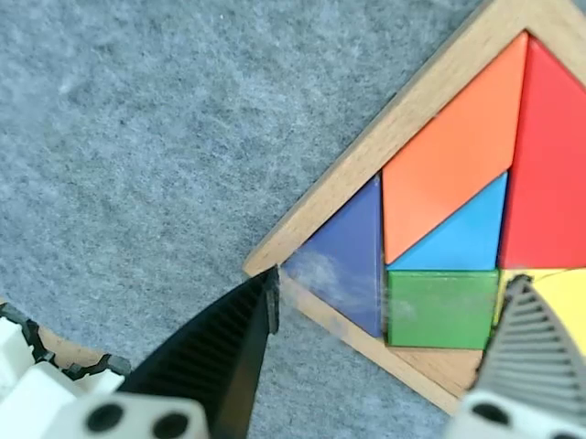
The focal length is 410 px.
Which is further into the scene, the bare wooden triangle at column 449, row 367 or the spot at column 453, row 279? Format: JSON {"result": "bare wooden triangle at column 449, row 367"}
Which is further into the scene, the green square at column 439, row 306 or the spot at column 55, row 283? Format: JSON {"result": "spot at column 55, row 283"}
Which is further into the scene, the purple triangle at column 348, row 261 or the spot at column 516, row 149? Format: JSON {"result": "purple triangle at column 348, row 261"}
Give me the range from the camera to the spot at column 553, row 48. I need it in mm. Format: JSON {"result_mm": 104}
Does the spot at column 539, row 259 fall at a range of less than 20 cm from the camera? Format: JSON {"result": true}
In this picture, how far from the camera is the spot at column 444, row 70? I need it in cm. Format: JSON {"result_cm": 11.1}
